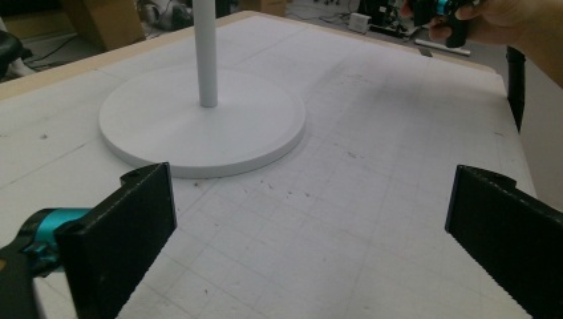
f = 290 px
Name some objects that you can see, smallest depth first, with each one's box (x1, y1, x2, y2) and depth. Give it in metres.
1. white round stand: [100, 66, 305, 178], 0.282 m
2. cardboard box: [61, 0, 145, 51], 1.742 m

